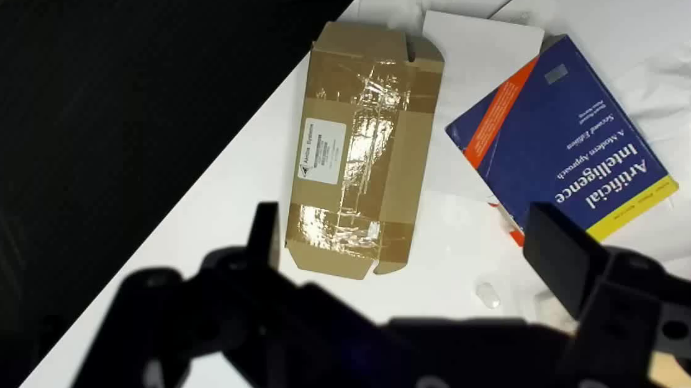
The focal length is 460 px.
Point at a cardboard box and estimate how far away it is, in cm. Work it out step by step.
Location: (362, 153)
Edges: (338, 277), (383, 26)
Apparent span = √((383 - 338)² + (277 - 26)²) = 255 px
Actual span ≈ 31.1 cm
Depth = focal length · actual span / apparent span = 460 · 31.1 / 255 = 56.1 cm
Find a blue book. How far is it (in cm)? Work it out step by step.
Location: (560, 123)
Edges: (505, 81), (615, 231)
Apparent span = √((615 - 505)² + (231 - 81)²) = 186 px
Actual span ≈ 24.0 cm
Depth = focal length · actual span / apparent span = 460 · 24.0 / 186 = 59.4 cm
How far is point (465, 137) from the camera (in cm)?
56.4
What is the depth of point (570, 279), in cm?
13.3
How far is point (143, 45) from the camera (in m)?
1.27
